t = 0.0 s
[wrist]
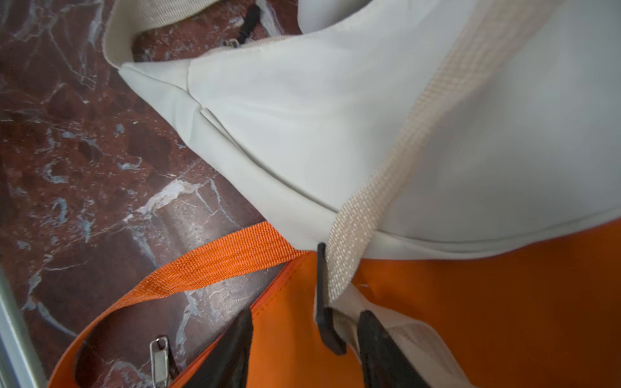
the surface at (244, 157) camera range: 0.123 metres
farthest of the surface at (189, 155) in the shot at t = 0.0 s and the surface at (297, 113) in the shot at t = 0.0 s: the surface at (189, 155) in the shot at t = 0.0 s
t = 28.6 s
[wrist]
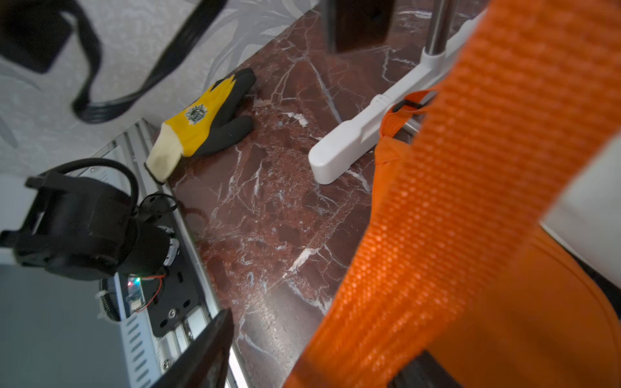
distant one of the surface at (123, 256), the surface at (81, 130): the surface at (81, 130)
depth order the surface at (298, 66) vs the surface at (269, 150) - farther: the surface at (298, 66)
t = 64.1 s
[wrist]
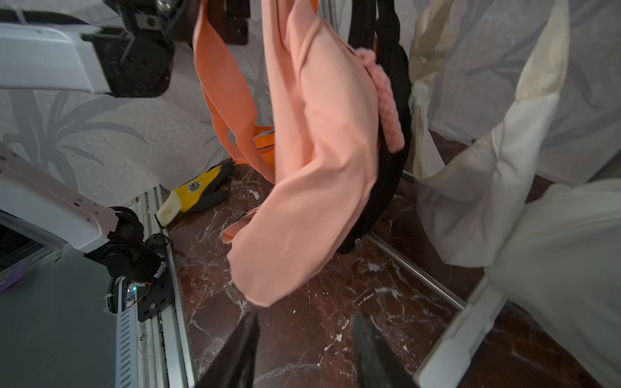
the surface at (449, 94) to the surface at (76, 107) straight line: 0.911 metres
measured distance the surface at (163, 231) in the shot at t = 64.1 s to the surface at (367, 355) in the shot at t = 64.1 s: 0.645 metres
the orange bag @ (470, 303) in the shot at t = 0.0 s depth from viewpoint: 0.122 metres
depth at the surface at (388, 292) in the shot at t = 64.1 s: 0.364 metres
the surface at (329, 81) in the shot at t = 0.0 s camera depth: 0.115 metres
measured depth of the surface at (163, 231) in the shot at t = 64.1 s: 0.581 metres
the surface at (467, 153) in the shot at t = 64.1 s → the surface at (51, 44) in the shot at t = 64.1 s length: 0.419 metres
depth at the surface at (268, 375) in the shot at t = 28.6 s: 0.227 metres
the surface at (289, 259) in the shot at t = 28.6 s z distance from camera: 0.269 metres
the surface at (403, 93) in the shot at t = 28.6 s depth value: 0.272 metres
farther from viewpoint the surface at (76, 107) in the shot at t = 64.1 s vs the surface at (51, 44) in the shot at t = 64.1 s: the surface at (76, 107) in the shot at t = 64.1 s
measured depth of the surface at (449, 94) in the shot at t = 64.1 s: 0.536 metres
